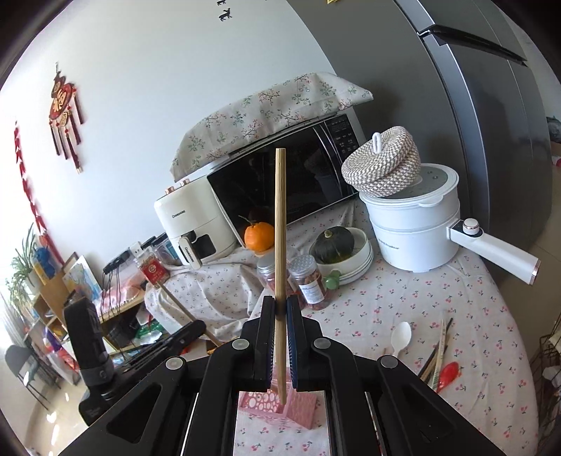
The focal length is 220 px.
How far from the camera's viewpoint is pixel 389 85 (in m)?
0.46

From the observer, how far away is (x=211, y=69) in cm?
67.4

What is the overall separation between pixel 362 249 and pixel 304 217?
0.27 m

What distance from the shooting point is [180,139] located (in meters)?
0.80

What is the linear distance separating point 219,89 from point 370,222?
0.83 metres

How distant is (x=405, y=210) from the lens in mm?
340

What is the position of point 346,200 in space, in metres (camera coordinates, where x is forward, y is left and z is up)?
(0.692, -0.217, 0.155)

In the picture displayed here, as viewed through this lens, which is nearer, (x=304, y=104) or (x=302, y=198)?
(x=304, y=104)

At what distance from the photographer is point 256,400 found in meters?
0.26

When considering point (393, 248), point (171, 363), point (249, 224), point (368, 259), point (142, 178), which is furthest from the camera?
point (142, 178)

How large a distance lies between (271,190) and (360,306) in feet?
1.29

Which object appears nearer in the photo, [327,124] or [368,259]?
[368,259]

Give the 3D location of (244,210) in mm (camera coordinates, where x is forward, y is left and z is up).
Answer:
(617, 109, 106)

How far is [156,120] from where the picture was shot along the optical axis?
2.432 feet

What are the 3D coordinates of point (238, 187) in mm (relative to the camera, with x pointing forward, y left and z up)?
(586, 122, 168)

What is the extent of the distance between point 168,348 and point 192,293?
0.59 meters

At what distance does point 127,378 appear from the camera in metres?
0.12

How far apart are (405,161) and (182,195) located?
630mm

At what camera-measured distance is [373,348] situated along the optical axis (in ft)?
1.07

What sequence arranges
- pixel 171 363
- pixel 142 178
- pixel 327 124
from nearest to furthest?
pixel 171 363 < pixel 327 124 < pixel 142 178

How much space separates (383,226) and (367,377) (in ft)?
1.30

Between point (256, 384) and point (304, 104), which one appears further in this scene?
point (304, 104)

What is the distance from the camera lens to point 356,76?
0.58 meters
